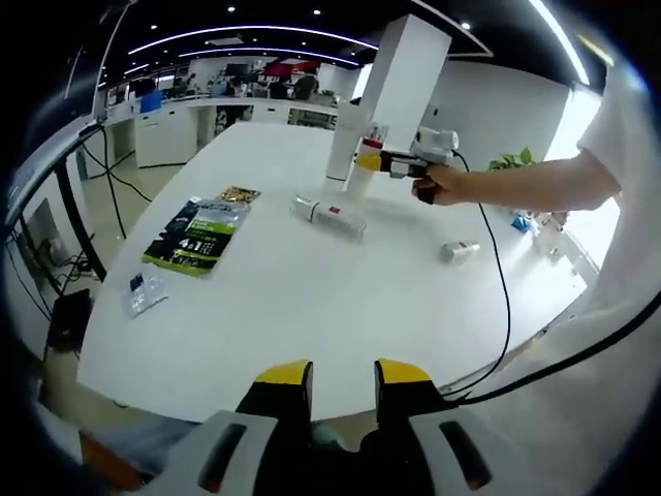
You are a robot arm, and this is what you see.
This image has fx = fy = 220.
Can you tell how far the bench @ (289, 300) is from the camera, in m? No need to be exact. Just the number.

0.23

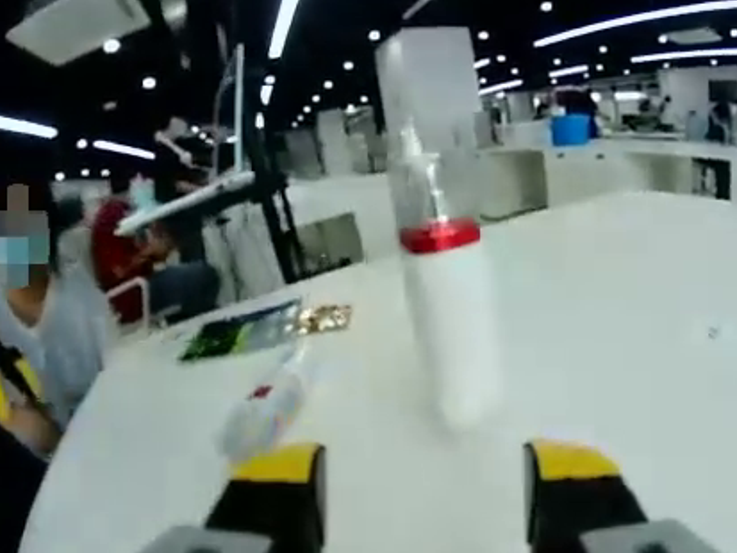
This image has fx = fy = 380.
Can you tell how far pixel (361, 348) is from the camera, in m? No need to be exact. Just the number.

0.35

